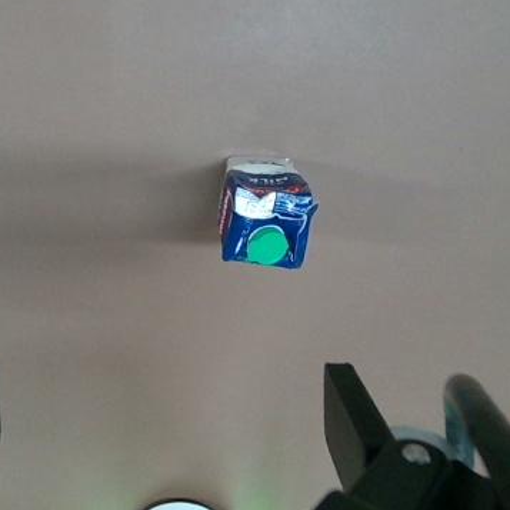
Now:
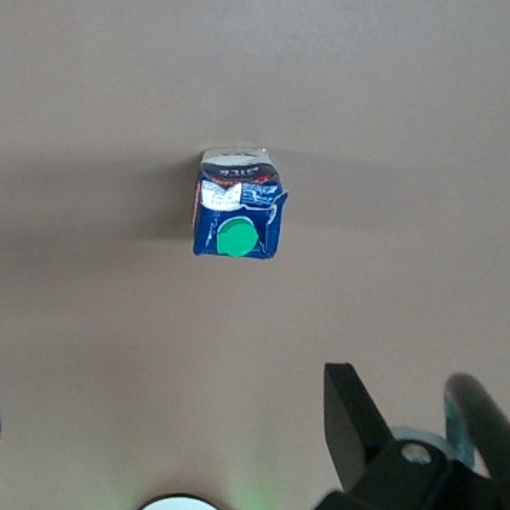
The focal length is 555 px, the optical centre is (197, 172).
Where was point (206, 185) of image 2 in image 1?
[240, 192]
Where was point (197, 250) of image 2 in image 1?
[226, 257]
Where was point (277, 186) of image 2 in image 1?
[310, 197]
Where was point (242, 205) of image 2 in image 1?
[274, 213]
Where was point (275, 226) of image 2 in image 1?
[303, 236]
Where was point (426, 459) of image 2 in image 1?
on the gripper
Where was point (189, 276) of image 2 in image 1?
[208, 281]
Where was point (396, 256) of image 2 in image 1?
[411, 271]
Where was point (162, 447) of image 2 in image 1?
[167, 451]
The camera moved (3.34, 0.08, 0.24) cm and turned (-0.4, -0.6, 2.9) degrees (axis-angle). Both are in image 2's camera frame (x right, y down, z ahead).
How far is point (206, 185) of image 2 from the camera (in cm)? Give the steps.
Match in image 1: (240, 192)
Lens distortion: small
Without the rotation = (240, 192) rotated by (0.4, 0.6, -2.9) degrees = (247, 186)
Shift in x = 247 - 206 = 41 px
Pixels from centre = 247 - 197 = 50 px
Depth = (focal length * move right - pixels from centre * move ahead) / shift = (555 * 3.34 - 50 * 0.24) / 41 = (1853.7 - 12) / 41 = 1841.7 / 41 = 44.9 cm
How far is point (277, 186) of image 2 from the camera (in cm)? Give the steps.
Match in image 1: (310, 197)
Lens distortion: small
Without the rotation = (310, 197) rotated by (0.4, 0.6, -2.9) degrees = (317, 187)
Shift in x = 317 - 277 = 40 px
Pixels from centre = 317 - 197 = 120 px
Depth = (focal length * move right - pixels from centre * move ahead) / shift = (555 * 3.34 - 120 * 0.24) / 40 = (1853.7 - 28.8) / 40 = 1824.9 / 40 = 45.6 cm
